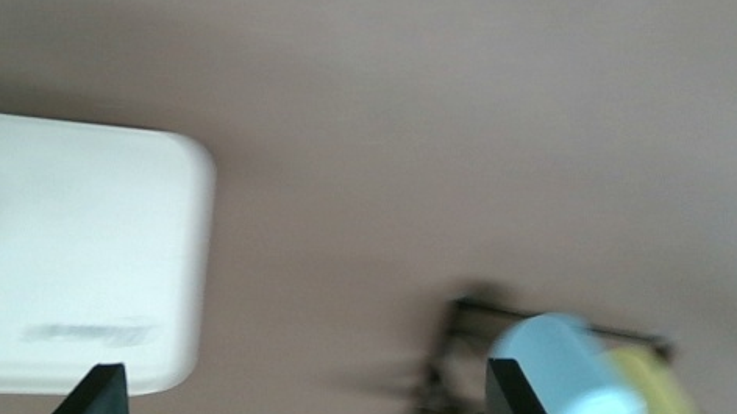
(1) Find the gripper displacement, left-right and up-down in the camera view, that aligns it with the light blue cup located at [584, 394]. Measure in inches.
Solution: The in-plane displacement between the gripper axis and the light blue cup located at [584, 394] amounts to 6.3 inches right and 4.6 inches down.
